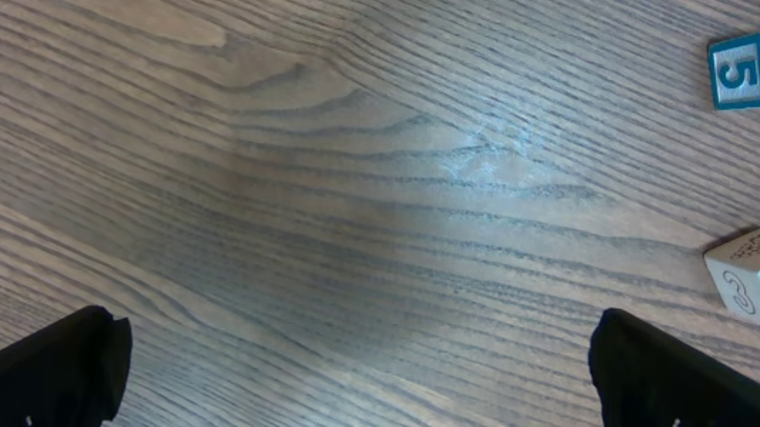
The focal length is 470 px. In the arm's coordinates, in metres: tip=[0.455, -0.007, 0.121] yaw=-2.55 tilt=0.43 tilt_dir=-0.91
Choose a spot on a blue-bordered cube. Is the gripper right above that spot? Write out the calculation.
Blue-bordered cube: pixel (752, 60)
Where the gripper would land: (349, 235)
Gap right in the picture ≈ 0.162 m
Gap up in the picture ≈ 0.077 m
Picture right, in the arm's axes = (cos(yaw), sin(yaw)) = (cos(-2.55), sin(-2.55)) = (-0.830, -0.558)
Picture up, in the arm's axes = (-sin(yaw), cos(yaw)) = (0.558, -0.830)
Move = gap right × picture right + gap up × picture up = 0.162 × (-0.830, -0.558) + 0.077 × (0.558, -0.830) = (-0.091, -0.154) m
New position = tip + move = (0.455, -0.007) + (-0.091, -0.154) = (0.364, -0.161) m
Length of the move = √((-0.091)² + (-0.154)²) = 0.179 m
Lined up (within 0.02 m)? 0.179 ≥ 0.02, so no
